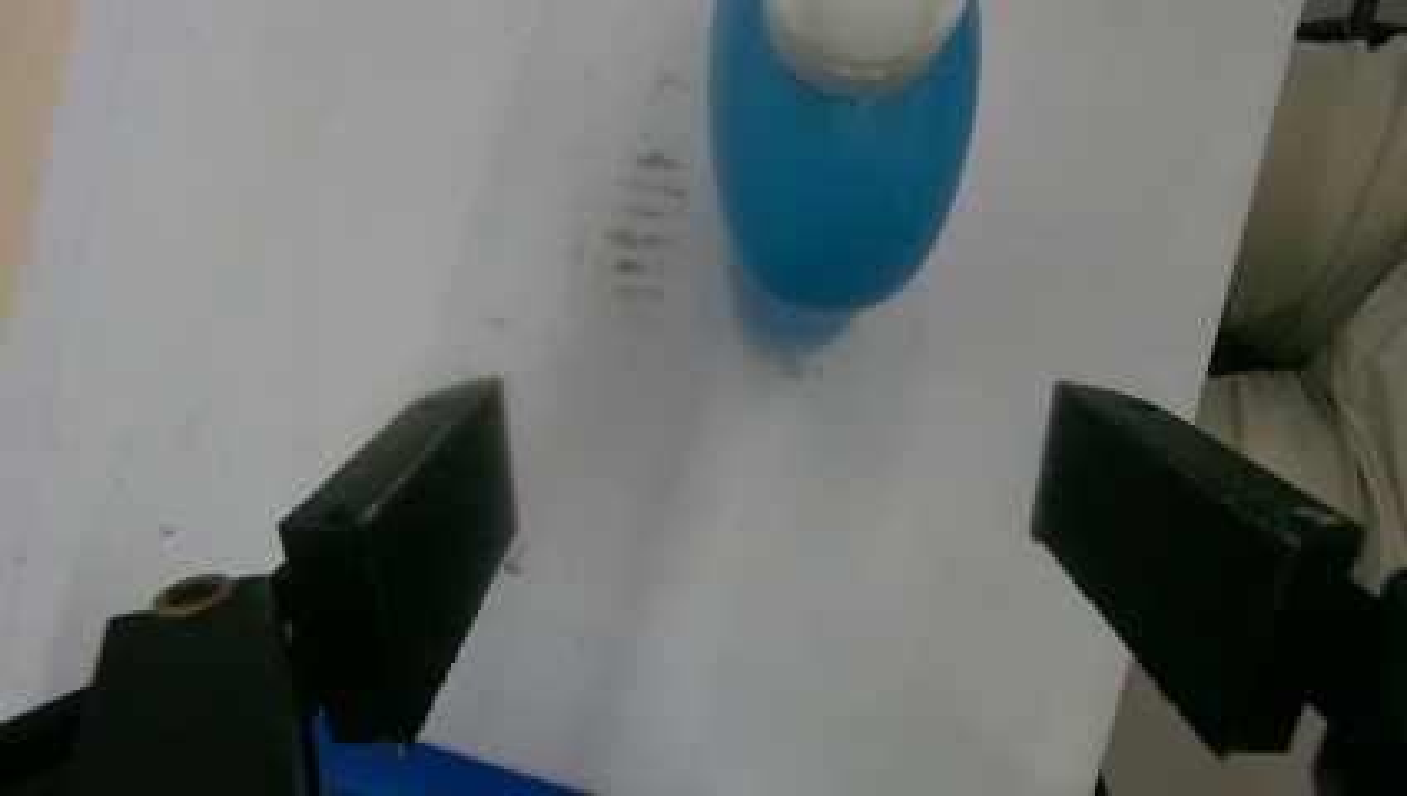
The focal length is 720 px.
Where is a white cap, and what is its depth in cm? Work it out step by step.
Pixel: (857, 44)
Edge pixels: (778, 49), (940, 49)
Span in pixels = 940 - 778 = 162 px
Real span: about 2.5 cm
Distance from the camera = focal length * real span / span in pixels = 720 * 2.5 / 162 = 11.1 cm
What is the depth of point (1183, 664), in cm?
7.7
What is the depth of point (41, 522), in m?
0.315
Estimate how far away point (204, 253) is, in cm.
30.9
